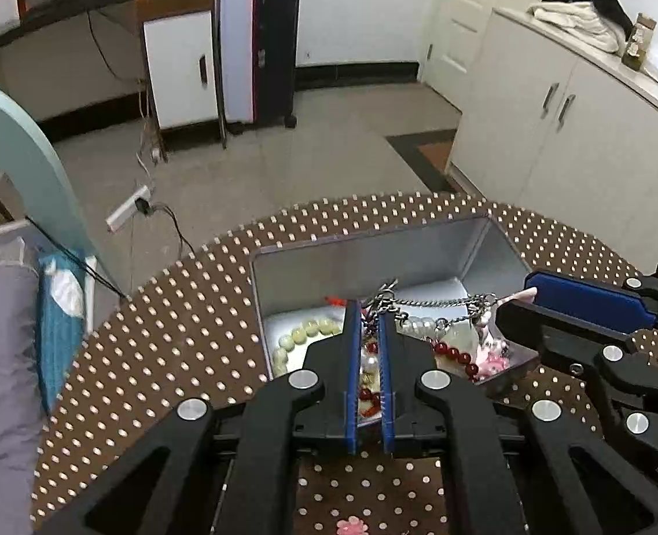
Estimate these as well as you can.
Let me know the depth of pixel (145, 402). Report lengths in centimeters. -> 18.1
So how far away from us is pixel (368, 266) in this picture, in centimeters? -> 20.4
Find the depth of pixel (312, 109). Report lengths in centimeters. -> 176.8
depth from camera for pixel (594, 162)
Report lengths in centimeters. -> 75.6
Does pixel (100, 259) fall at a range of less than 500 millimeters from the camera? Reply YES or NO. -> NO
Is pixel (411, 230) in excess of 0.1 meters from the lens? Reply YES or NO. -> YES
